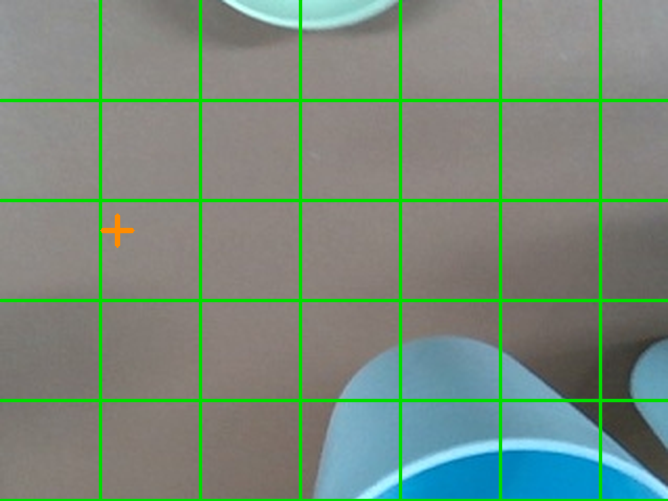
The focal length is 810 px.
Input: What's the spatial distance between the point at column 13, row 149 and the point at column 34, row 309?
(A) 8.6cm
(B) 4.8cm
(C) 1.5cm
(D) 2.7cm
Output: (A)
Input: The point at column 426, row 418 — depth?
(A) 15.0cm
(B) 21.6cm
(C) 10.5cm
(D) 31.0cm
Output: (A)
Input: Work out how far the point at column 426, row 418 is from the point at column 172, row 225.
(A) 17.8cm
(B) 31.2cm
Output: (B)
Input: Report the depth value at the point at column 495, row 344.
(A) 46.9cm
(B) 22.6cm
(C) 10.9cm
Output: (A)
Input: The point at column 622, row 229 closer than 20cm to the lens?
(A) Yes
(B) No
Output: (B)
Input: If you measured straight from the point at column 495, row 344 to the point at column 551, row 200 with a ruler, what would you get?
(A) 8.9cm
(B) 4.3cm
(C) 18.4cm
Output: (A)
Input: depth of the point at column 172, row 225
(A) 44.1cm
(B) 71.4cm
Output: (A)
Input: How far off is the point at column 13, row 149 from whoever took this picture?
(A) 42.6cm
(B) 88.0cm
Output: (A)
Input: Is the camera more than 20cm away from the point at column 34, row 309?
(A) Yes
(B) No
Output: (A)
